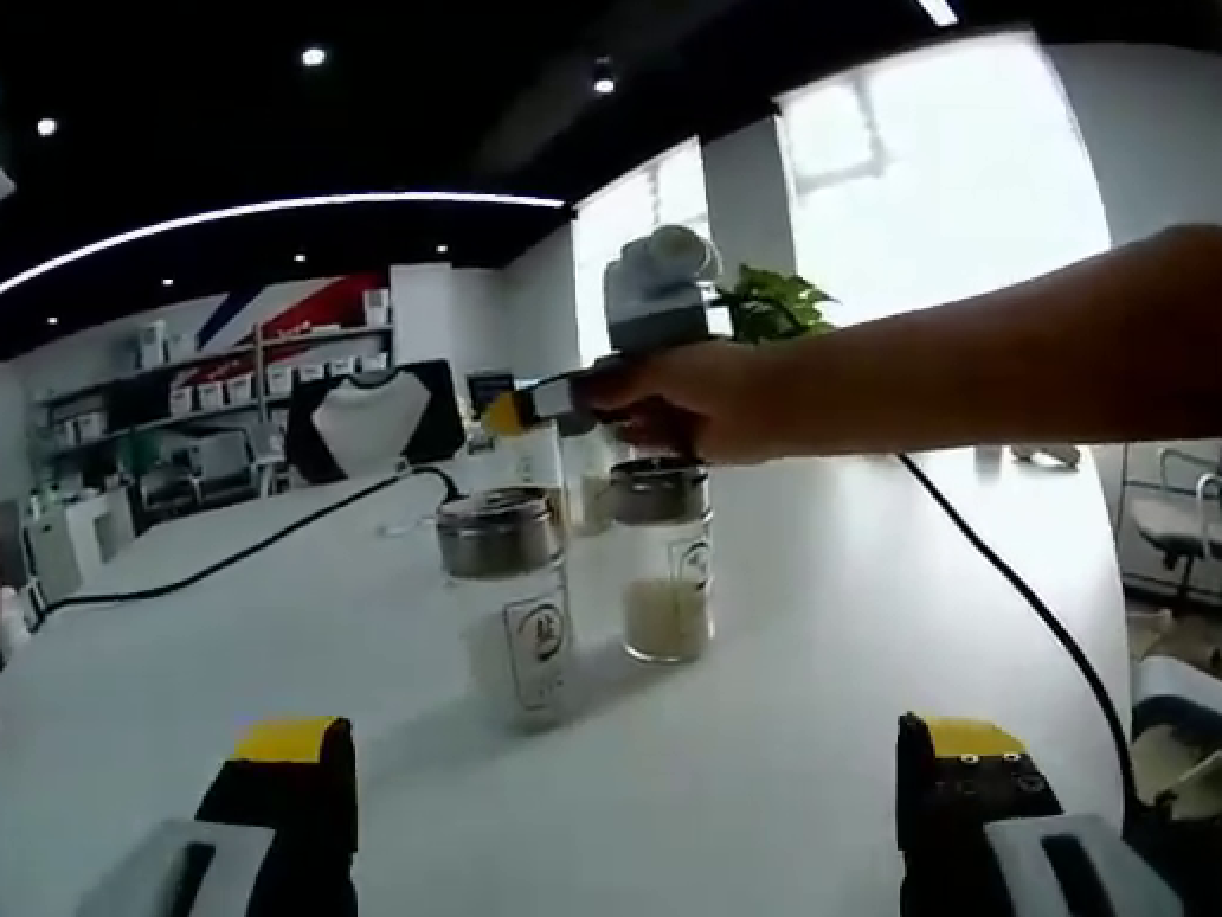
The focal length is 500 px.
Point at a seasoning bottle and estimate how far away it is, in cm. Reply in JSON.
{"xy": [500, 541], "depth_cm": 15.9}
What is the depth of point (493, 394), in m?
3.275
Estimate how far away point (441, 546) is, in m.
0.162
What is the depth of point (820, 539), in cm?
36.9
